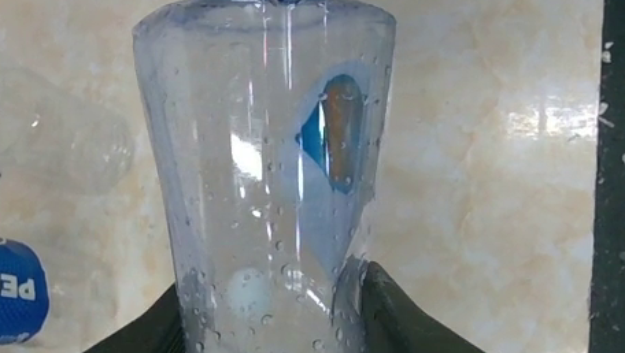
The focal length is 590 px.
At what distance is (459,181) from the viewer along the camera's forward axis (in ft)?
1.10

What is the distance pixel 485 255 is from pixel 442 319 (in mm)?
42

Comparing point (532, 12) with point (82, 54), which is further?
point (82, 54)

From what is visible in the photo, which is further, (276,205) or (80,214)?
(80,214)

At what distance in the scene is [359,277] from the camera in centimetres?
12.0

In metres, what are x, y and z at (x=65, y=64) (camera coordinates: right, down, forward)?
(-0.191, -0.086, 0.451)

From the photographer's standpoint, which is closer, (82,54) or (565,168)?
(565,168)

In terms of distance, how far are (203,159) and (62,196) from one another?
35.8cm

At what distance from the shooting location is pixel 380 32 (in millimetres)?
109

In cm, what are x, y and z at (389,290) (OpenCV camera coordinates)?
(1.7, 2.5, 12.8)

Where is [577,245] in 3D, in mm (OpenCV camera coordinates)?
(135, 36, 307)

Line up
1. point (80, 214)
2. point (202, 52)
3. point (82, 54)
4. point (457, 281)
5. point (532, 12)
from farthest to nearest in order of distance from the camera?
point (82, 54)
point (80, 214)
point (532, 12)
point (457, 281)
point (202, 52)

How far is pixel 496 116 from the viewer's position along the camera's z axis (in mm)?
337

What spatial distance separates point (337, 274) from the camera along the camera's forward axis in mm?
113

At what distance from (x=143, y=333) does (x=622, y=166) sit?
295 millimetres

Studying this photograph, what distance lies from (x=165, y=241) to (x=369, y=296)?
11.21 inches

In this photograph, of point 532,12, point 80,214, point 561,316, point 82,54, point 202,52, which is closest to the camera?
point 202,52

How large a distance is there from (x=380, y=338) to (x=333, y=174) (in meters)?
0.03

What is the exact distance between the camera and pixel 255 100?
101mm

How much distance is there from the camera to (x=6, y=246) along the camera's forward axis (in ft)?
1.04

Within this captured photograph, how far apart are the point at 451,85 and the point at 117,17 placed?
0.26m

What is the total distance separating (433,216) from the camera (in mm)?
335

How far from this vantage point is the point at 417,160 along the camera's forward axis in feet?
1.13
